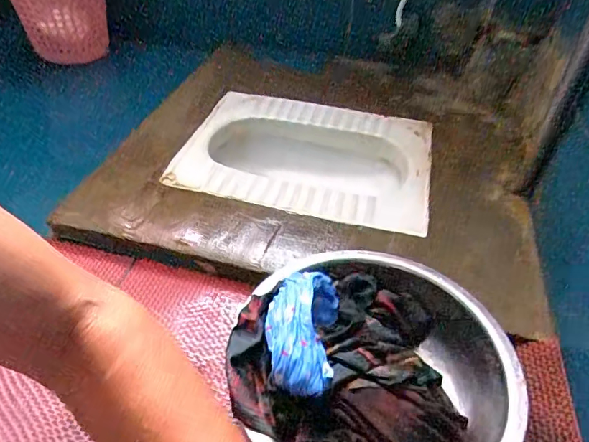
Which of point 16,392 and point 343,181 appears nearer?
point 16,392

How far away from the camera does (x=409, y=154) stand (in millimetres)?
965

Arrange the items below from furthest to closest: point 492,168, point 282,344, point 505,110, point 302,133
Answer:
point 302,133 > point 492,168 > point 505,110 > point 282,344

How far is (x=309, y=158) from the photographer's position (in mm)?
1051

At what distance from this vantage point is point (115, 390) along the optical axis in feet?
0.832

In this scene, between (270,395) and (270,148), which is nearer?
(270,395)

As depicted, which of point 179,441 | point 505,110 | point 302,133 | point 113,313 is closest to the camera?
point 179,441

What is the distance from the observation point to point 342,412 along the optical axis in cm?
45.8

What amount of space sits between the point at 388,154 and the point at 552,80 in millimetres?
388

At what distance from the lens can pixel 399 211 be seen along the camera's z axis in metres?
1.009

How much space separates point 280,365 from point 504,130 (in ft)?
1.833

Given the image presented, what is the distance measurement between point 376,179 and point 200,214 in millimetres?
417

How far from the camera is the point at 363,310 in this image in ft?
1.945

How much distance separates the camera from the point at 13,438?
1.710ft

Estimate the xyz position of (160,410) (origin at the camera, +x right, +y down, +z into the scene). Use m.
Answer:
(-0.075, 0.106, 0.252)

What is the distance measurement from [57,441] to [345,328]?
1.190ft

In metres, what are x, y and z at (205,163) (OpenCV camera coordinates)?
(-0.179, -0.114, 0.899)

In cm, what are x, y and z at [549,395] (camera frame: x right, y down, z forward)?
(32.5, 22.3, 57.3)

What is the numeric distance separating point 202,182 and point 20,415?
50.4cm

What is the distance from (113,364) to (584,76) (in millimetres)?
665

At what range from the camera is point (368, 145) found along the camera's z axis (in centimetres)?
100.7

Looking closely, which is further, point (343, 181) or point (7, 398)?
point (343, 181)

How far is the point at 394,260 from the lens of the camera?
635 mm
